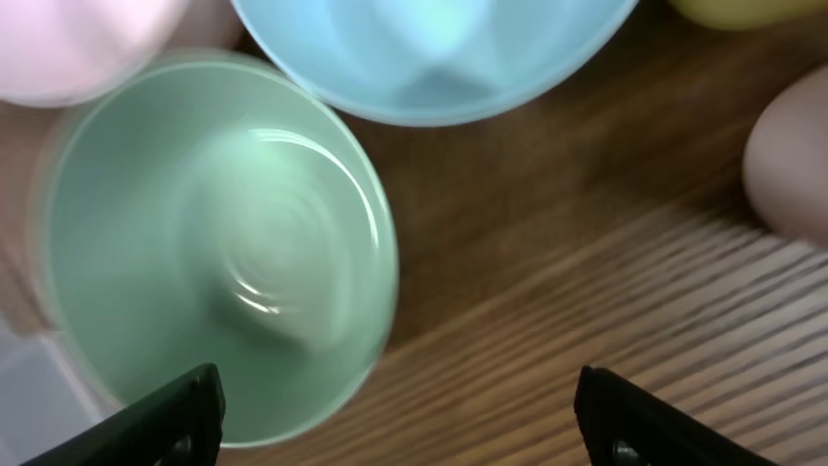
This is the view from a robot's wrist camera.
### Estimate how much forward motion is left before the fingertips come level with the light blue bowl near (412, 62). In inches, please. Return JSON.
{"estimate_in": 3.8}

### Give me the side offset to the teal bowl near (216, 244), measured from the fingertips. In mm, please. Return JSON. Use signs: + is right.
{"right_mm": -83}

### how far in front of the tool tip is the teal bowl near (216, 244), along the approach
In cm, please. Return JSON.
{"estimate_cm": 8.7}

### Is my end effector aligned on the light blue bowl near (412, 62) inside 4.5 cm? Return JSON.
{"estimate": false}

